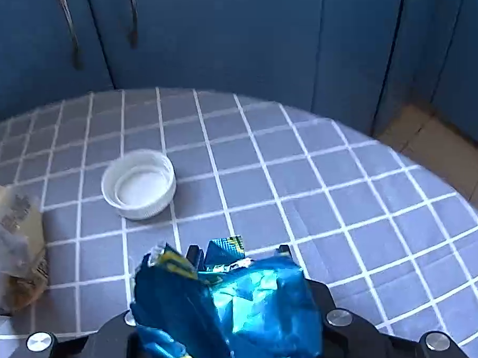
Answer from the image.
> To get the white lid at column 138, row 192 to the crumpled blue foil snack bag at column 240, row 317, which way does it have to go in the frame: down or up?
Down
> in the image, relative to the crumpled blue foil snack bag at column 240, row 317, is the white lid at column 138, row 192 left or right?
Left
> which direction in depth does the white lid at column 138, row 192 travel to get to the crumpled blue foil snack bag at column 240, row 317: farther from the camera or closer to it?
Closer
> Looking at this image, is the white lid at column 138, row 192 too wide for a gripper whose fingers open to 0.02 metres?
Yes
